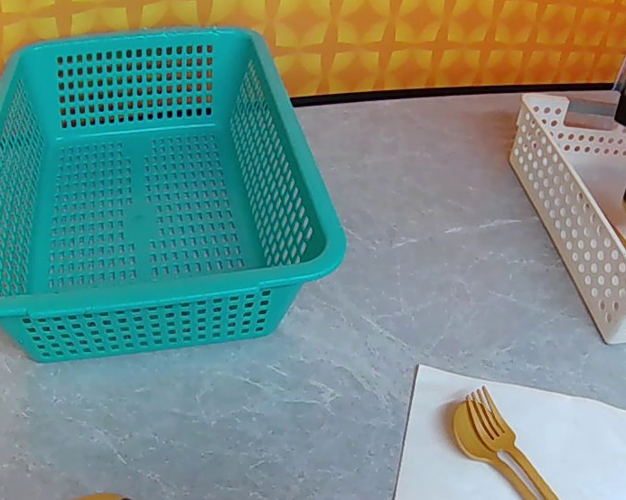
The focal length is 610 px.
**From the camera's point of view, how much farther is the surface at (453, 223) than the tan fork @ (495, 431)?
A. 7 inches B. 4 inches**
A. 7 inches

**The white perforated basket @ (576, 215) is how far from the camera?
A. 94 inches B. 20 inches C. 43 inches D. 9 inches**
B. 20 inches

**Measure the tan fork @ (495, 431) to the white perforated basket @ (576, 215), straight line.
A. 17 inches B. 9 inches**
B. 9 inches

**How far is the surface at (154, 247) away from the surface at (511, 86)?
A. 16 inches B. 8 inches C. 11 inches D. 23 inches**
D. 23 inches

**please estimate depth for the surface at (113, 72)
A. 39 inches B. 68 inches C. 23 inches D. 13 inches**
C. 23 inches

